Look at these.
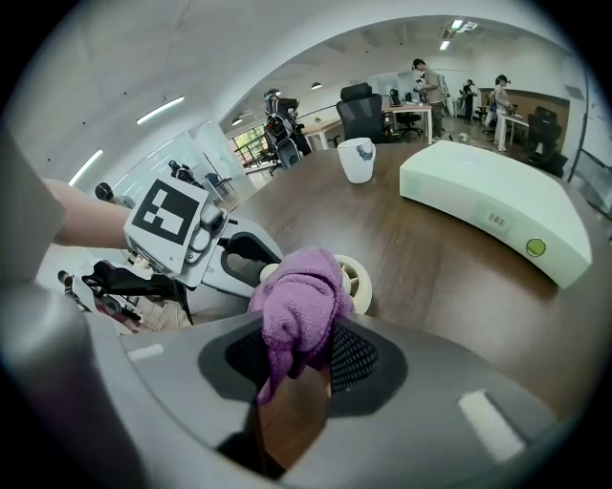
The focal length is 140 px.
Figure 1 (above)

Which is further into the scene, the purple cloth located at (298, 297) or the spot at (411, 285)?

It's the spot at (411, 285).

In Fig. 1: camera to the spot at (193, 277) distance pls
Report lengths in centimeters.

13.2 cm or so.

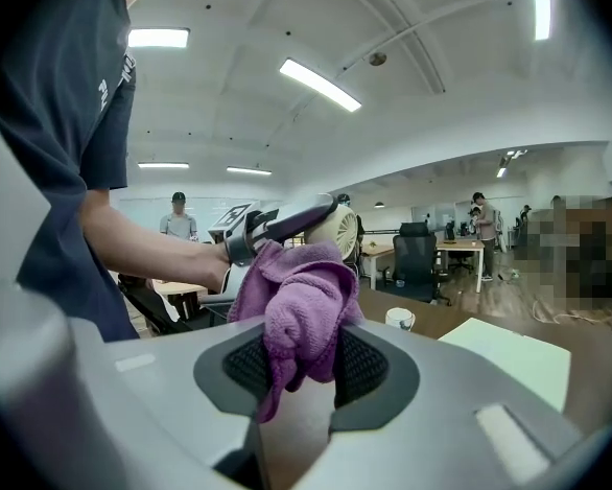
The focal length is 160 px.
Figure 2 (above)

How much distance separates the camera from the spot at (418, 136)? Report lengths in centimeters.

That's 202.2 cm.

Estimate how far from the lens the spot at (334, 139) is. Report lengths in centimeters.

Estimated at 348.4 cm.

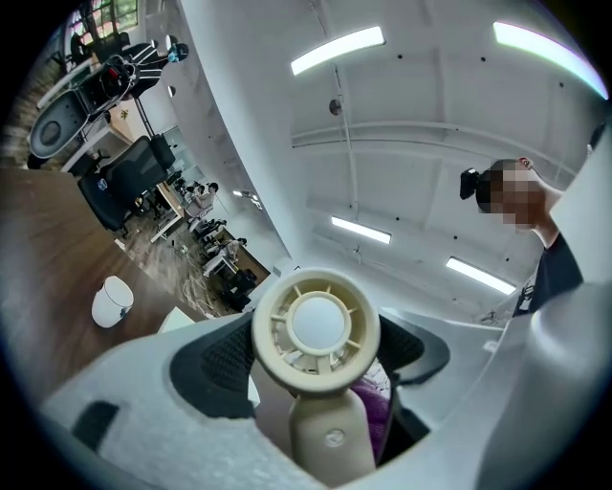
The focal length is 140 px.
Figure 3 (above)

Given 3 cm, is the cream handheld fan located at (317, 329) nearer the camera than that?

no

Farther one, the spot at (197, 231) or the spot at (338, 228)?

The spot at (197, 231) is farther.

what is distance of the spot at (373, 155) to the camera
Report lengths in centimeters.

The spot at (373, 155) sits about 209.5 cm away.

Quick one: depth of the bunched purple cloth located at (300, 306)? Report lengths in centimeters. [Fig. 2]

The camera is 7.9 cm from the bunched purple cloth located at (300, 306).

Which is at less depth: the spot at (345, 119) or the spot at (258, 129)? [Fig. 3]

The closer one is the spot at (345, 119).

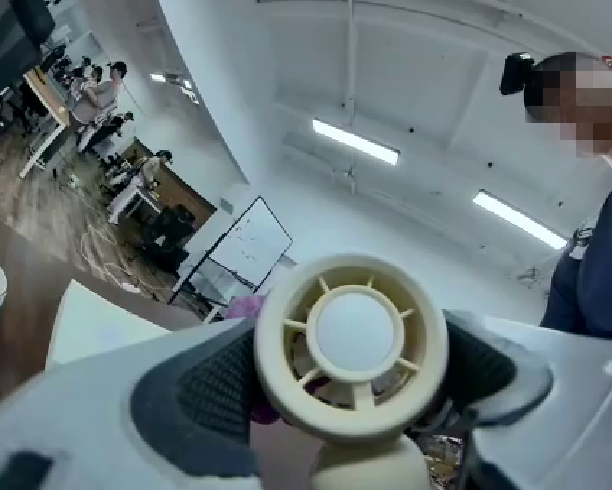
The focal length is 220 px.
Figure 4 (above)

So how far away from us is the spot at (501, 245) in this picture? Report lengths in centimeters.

Looks like 259.4 cm.

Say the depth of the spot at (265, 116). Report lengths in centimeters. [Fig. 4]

Depth: 324.9 cm.

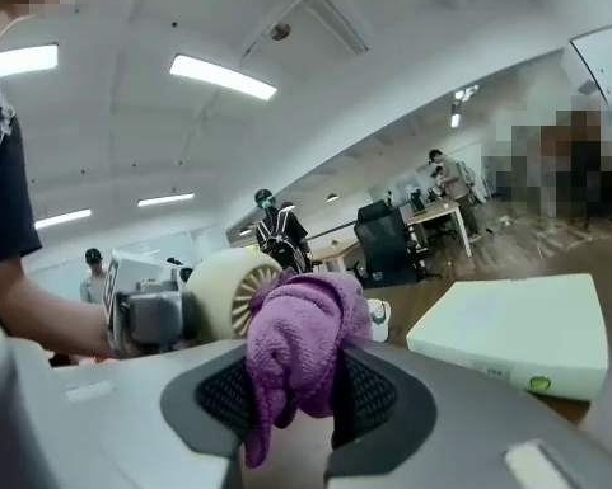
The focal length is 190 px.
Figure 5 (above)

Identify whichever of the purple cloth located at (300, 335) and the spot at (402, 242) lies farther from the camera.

The spot at (402, 242), by depth.

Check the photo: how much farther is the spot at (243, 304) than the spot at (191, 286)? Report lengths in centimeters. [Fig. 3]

The spot at (243, 304) is farther by 103.6 cm.

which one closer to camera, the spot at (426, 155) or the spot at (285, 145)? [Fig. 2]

Going with the spot at (426, 155).

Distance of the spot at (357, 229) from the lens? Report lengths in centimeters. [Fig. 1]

Around 23.4 cm.

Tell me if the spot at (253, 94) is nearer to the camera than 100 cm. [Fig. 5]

no

